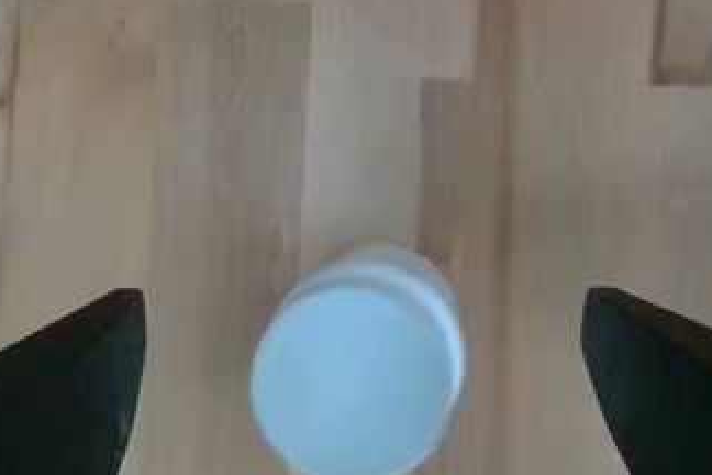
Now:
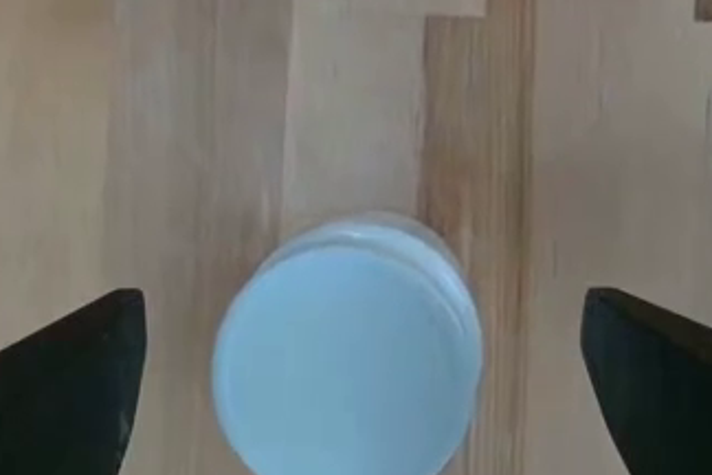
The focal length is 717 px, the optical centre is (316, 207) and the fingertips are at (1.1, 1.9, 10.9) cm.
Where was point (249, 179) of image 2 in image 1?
[273, 215]
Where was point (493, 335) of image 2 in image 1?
[478, 348]
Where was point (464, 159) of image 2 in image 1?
[457, 203]
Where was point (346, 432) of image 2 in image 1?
[356, 427]
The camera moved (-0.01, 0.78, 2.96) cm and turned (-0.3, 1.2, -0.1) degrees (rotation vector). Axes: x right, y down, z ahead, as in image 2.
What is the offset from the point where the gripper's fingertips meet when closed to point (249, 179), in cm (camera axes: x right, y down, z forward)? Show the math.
Match in image 1: (273, 215)
Lens distortion: small
Without the rotation = (273, 215) rotated by (0.3, -1.2, 0.1) degrees = (258, 211)
Disparity in y = 211 − 179 = 32 px
Pixels from centre = 211 − 207 = 4 px
Depth = (focal length × move down − pixels from centre × move ahead) / disparity = (717 × 0.78 − 4 × 2.96) / 32 = (559.26 − 11.84) / 32 = 547.42 / 32 = 17.1 cm
Right of the camera = (x − centre x) × depth / focal length = (249 − 316) × 17.1 / 717 = -1.6 cm
Down from the camera = (y − centre y) × depth / focal length = (179 − 207) × 17.1 / 717 = -0.7 cm
Offset = (right, down, depth) − fingertips = (-1.6, -0.7, 17.1) − (1.1, 1.9, 10.9) = (-2.7, -2.6, 6.2) cm
Between the fingers? no
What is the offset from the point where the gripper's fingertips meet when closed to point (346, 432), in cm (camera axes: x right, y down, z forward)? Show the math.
Match in image 1: (356, 427)
Lens distortion: small
Without the rotation = (356, 427) rotated by (0.3, -1.2, 0.1) degrees = (341, 423)
Disparity in y = 423 − 432 = -9 px, too small to triangulate
Depth ≈ 9.6 cm
Right of the camera = (x − centre x) × depth / focal length = (346 − 316) × 9.6 / 717 = 0.4 cm
Down from the camera = (y − centre y) × depth / focal length = (432 − 207) × 9.6 / 717 = 3.0 cm
Offset = (right, down, depth) − fingertips = (0.4, 3.0, 9.6) − (1.1, 1.9, 10.9) = (-0.7, 1.1, -1.3) cm
Between the fingers? yes
